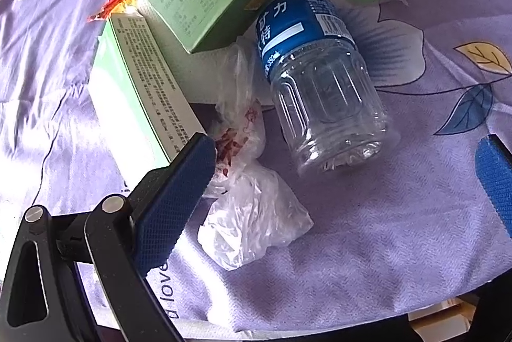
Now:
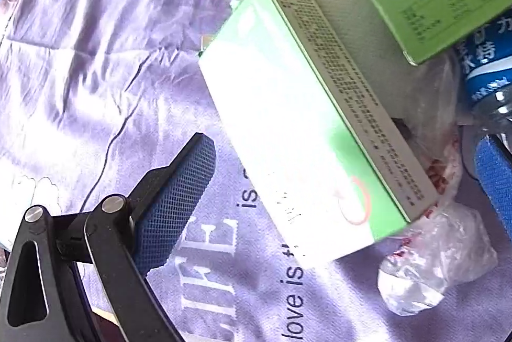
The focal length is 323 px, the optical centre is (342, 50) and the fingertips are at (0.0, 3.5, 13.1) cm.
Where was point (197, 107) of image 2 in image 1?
[92, 121]
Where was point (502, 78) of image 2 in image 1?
[275, 52]
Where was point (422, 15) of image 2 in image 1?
[184, 15]
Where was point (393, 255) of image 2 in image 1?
[209, 212]
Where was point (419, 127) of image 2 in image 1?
[222, 106]
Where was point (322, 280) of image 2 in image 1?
[178, 245]
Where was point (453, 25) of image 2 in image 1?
[205, 17]
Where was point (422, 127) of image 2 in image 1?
[225, 106]
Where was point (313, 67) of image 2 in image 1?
[127, 68]
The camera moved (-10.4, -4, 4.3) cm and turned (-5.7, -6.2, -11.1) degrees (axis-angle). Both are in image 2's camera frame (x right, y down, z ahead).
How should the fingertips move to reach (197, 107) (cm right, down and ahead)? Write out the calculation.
In image 1: (92, 121)
Lens distortion: noticeable, but triangulation still works here
With the camera's turn undone = (92, 121) rotated by (5.7, 6.2, 11.1) degrees = (140, 42)
Parallax in y = 42 - 107 = -65 px
Pixels from centre = 42 - 50 = -8 px
Depth = (focal length * move down - pixels from centre * move ahead) / parallax = (323 * (-4) - (-8) * 4.3) / (-65) = (-1292 - (-34.4)) / (-65) = -1257.6 / (-65) = 19.3 cm
Right of the camera ≈ -9.5 cm
Down from the camera ≈ 3.7 cm
Offset = (right, down, depth) - fingertips = (-9.5, 3.7, 19.3) - (0.0, 3.5, 13.1) = (-9.5, 0.2, 6.2) cm
Would closing now pinch that exact spot? no
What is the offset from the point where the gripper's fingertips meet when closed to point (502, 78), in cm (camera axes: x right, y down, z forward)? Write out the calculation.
In image 1: (275, 52)
Lens distortion: too large to triangulate
Depth by eye ≈ 15.8 cm
Right of the camera ≈ 8.6 cm
Down from the camera ≈ 1.5 cm
Offset = (right, down, depth) - fingertips = (8.6, 1.5, 15.8) - (0.0, 3.5, 13.1) = (8.6, -2.0, 2.7) cm
Would closing now pinch that exact spot? no
